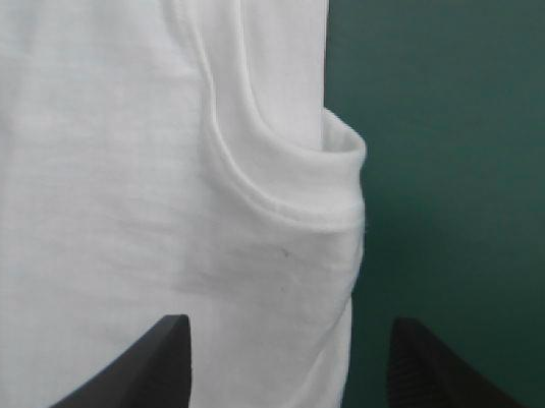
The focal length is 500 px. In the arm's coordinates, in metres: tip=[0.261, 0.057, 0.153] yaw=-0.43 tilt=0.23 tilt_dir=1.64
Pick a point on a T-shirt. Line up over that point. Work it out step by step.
T-shirt: pixel (159, 167)
Going straight down, the gripper lands at: (307, 277)
Gap right in the image: about -0.057 m
Gap up in the image: about 0.040 m
Image right, in the arm's axes = (cos(yaw), sin(yaw)) = (cos(-0.43), sin(-0.43)) = (0.909, -0.417)
Image up, in the arm's axes = (-sin(yaw), cos(yaw)) = (0.417, 0.909)
Move = gap right * image right + gap up * image up = -0.057 * (0.909, -0.417) + 0.040 * (0.417, 0.909) = (-0.035, 0.060) m
Goal = tip + move = (0.261, 0.057) + (-0.035, 0.060) = (0.226, 0.117) m
Distance to move = sqrt((-0.035)^2 + 0.060^2) = 0.069 m
Lined up before moving (within 0.02 m)? 0.069 >= 0.02, so no
